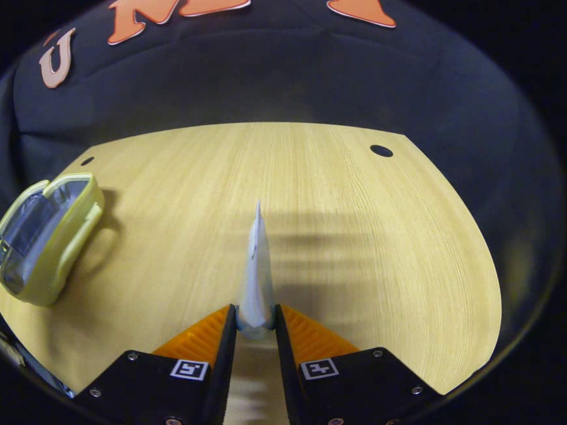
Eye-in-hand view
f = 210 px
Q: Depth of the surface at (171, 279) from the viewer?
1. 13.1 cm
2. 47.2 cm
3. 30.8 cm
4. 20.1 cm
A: 4. 20.1 cm
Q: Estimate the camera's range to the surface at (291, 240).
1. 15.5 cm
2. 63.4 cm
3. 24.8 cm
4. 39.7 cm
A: 3. 24.8 cm
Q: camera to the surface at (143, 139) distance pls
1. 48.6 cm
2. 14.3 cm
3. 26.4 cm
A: 1. 48.6 cm
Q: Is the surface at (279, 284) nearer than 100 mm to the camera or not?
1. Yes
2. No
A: 2. No
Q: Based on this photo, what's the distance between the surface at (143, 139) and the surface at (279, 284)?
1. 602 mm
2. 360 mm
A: 1. 602 mm
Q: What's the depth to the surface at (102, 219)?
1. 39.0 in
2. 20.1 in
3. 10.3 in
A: 3. 10.3 in
